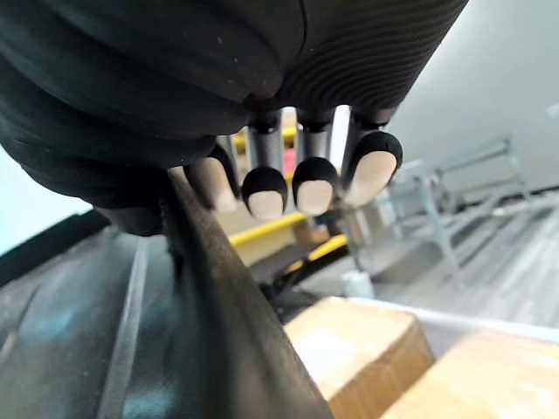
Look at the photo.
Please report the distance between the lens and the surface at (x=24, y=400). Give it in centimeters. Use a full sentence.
From the viewpoint of this photo, the surface at (x=24, y=400) is 9.4 centimeters away.
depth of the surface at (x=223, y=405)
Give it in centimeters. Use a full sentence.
The surface at (x=223, y=405) has a depth from the camera of 6.2 centimeters.
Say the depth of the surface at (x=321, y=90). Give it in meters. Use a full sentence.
The surface at (x=321, y=90) sits 0.084 meters from the camera.
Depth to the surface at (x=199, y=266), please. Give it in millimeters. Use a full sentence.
The surface at (x=199, y=266) is at a depth of 72 millimeters.
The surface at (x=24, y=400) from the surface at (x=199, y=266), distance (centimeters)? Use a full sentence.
The segment joining the surface at (x=24, y=400) and the surface at (x=199, y=266) has a length of 9.2 centimeters.
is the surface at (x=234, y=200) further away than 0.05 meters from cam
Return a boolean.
true
